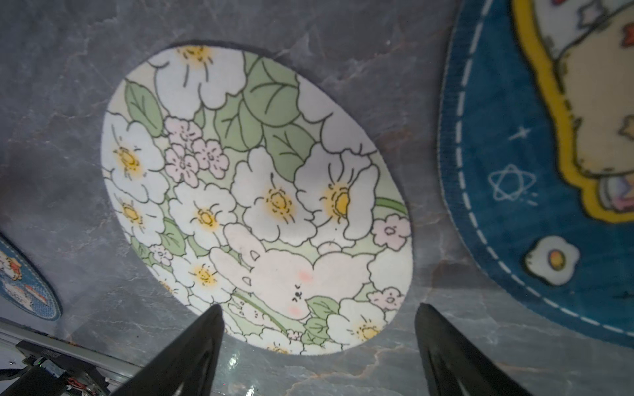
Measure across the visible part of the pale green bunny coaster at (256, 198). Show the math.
True size ≈ 16.9 cm
Edges: (129, 74), (383, 327)
Size in pixels = √((383 - 129)² + (327 - 74)²) = 359 px
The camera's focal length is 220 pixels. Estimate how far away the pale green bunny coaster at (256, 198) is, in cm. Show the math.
Depth = focal length × true size / size in pixels = 220 × 16.9 / 359 = 10.4 cm
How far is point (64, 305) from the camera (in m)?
0.242
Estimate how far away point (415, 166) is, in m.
0.083
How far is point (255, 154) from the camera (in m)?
0.097
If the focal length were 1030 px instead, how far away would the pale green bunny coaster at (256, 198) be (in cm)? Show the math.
Depth = focal length × true size / size in pixels = 1030 × 16.9 / 359 = 48.5 cm
